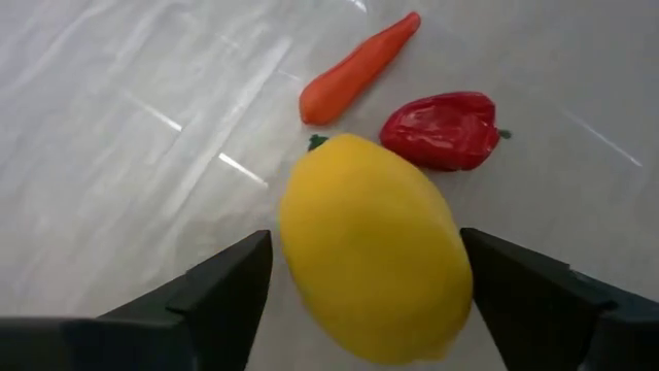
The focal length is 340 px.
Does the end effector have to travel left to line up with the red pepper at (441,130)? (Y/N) N
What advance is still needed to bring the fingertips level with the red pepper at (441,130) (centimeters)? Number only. 0.9
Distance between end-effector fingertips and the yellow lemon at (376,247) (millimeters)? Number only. 31
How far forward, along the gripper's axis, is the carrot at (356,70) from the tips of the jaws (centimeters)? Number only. 2.5
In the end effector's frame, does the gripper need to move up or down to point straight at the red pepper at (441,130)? up
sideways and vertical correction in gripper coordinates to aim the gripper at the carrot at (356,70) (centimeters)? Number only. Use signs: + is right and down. -0.2, -5.4
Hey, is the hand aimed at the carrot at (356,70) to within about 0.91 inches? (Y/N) N
